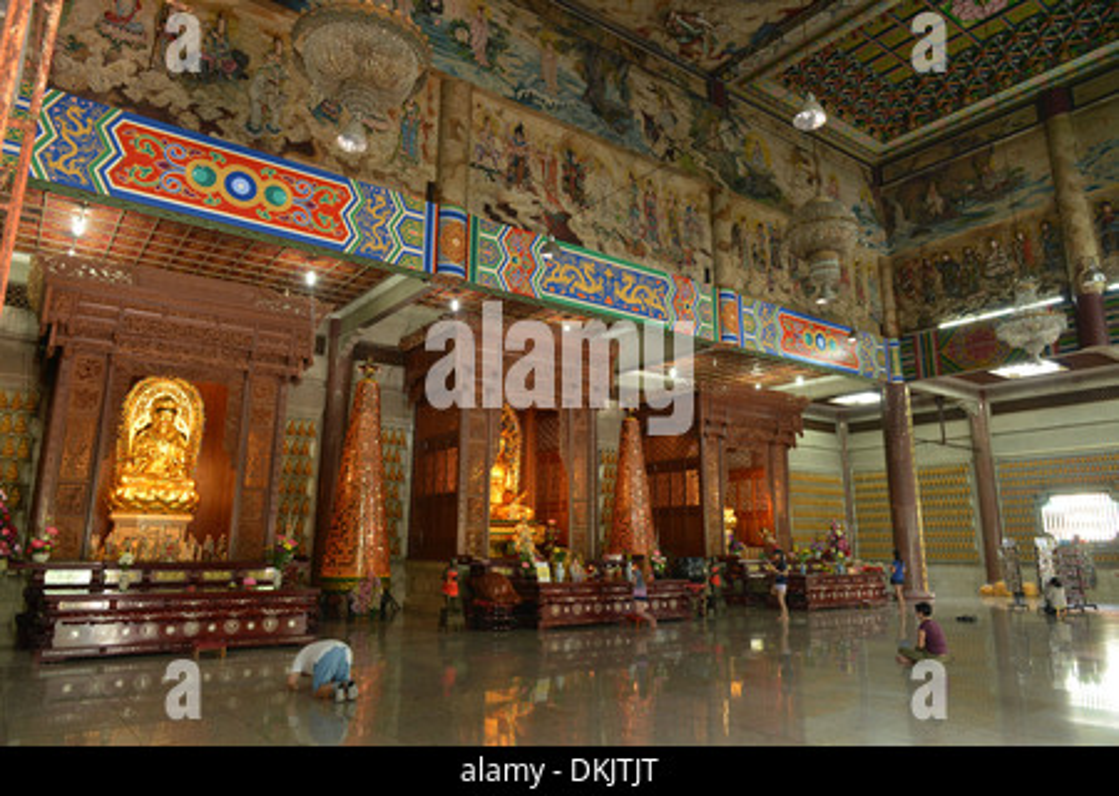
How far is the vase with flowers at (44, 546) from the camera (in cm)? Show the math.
Edge pixels: (51, 525), (34, 562)
Real span ≈ 40.1 cm
Span in the image = sqrt((51 - 34)^2 + (562 - 525)^2) = 41 px
Focal length ≈ 710 px
Depth = focal length * real span / span in the image = 710 * 40.1 / 41 = 694.4 cm
